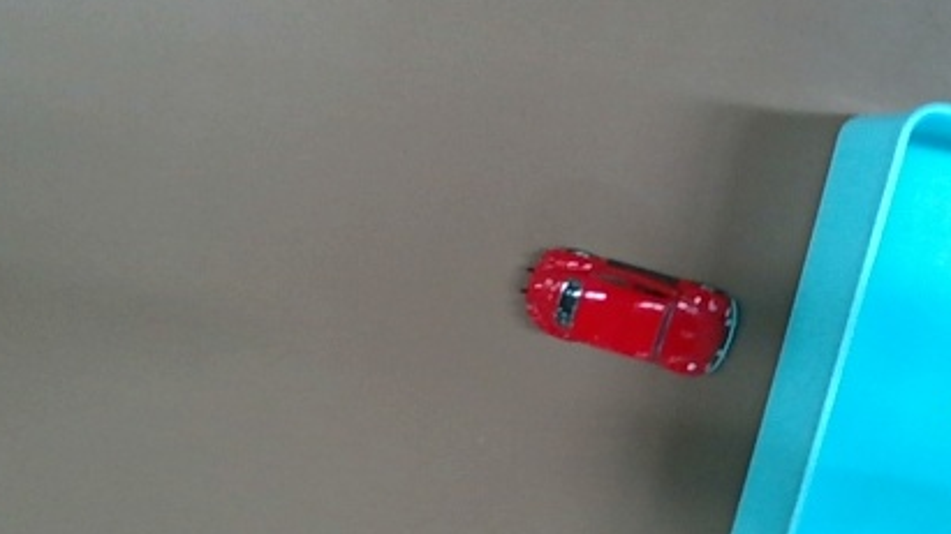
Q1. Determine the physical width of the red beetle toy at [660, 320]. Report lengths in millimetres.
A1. 43 millimetres

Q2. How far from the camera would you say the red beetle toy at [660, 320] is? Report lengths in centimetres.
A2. 43.1 centimetres

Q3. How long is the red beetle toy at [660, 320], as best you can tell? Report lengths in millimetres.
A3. 104 millimetres

